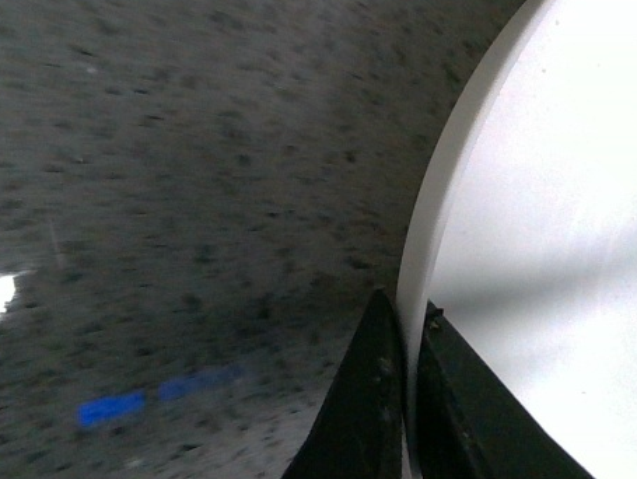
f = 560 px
Say whether the spot at (542, 437) sits closer to the lens than the spot at (58, 427) does. True or false?
=> true
What's the distance to the spot at (263, 216) from the camera position?
=> approximately 11.5 centimeters
Need the closer of the spot at (157, 412) and the spot at (360, 334) to the camera.
=> the spot at (360, 334)
Judging from the image, how far is the spot at (58, 427) from the spot at (305, 11)?
=> approximately 9.3 centimeters
Could you check if the spot at (305, 11) is closer to the camera than 19 centimeters? True or false?
=> true
